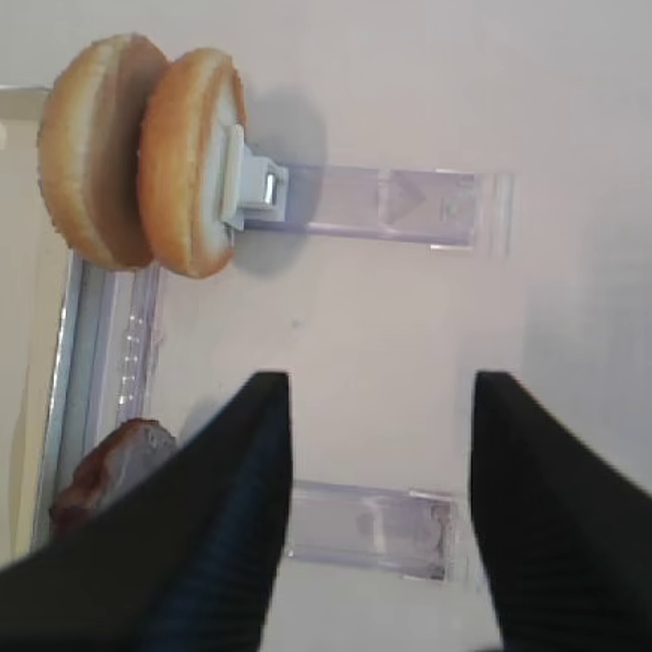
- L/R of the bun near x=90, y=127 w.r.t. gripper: left
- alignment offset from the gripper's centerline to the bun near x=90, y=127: 10 cm left, 2 cm up
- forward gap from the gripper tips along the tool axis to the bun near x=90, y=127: 15 cm
